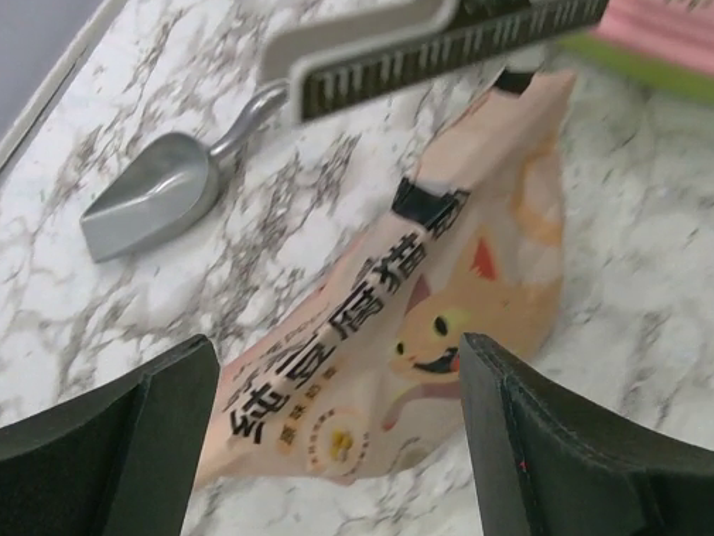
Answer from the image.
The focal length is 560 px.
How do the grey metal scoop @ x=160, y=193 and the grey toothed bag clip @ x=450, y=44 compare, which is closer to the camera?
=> That's the grey toothed bag clip.
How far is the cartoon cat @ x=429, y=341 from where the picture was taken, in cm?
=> Roughly 29.7 centimetres from the viewpoint.
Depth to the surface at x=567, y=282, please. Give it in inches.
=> 15.2 inches from the camera.
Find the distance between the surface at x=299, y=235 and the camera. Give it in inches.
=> Its depth is about 18.1 inches.
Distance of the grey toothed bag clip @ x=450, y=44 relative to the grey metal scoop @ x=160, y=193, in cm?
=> 39.4 centimetres
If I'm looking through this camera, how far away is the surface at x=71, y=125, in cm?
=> I'd say 57.2 centimetres.
